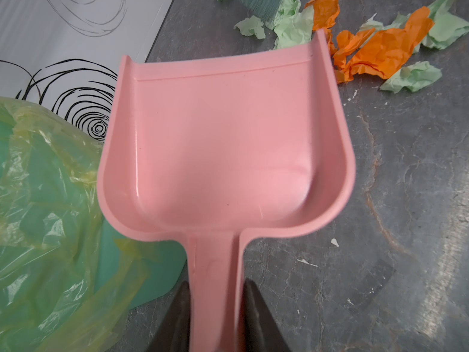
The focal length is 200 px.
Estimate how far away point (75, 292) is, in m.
0.178
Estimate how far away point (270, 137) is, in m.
0.134
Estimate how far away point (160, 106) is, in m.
0.149
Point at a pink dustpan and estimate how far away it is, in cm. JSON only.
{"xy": [227, 160], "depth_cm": 13.5}
